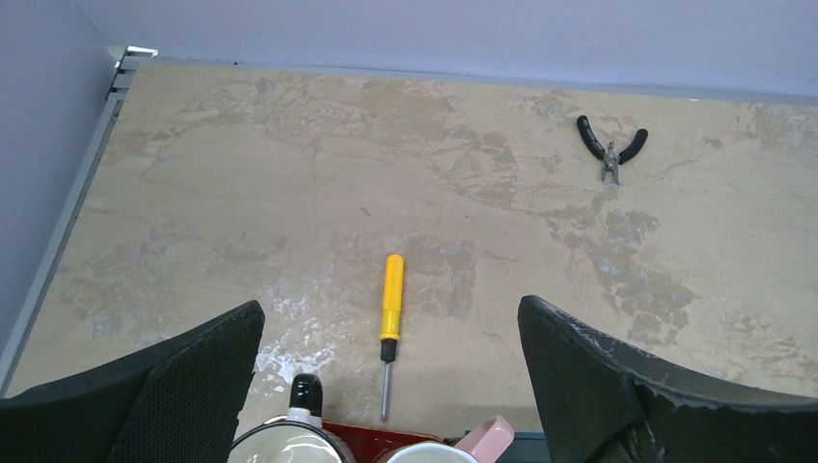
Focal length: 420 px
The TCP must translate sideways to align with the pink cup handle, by 52 mm right.
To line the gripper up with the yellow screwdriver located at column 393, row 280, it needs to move 13 mm left.
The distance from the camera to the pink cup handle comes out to 258 mm.
